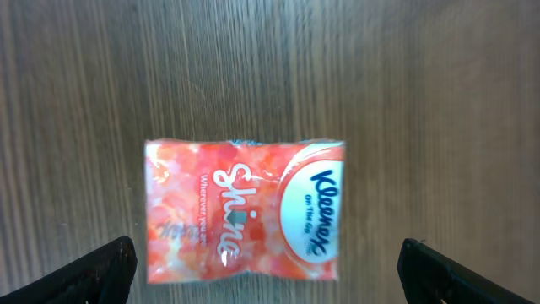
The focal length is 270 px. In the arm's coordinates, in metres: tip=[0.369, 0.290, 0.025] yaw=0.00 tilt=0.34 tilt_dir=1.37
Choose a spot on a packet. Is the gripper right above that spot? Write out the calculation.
Packet: at (245, 198)
Going straight down, the gripper lands at: (266, 251)
Offset right in the picture ≈ -0.007 m
Offset up in the picture ≈ 0.019 m
Picture right, in the arm's axes = (cos(yaw), sin(yaw)) = (cos(0.00), sin(0.00)) = (1.000, 0.000)
Picture up, in the arm's axes = (-sin(yaw), cos(yaw)) = (0.000, 1.000)
Move = offset right × picture right + offset up × picture up = -0.007 × (1.000, 0.000) + 0.019 × (0.000, 1.000) = (-0.007, 0.019) m
New position = tip + move = (0.369, 0.290) + (-0.007, 0.019) = (0.362, 0.309) m
Distance to move = √((-0.007)² + 0.019²) = 0.02025 m
Lined up (within 0.02 m)? 0.02025 ≥ 0.02, so no
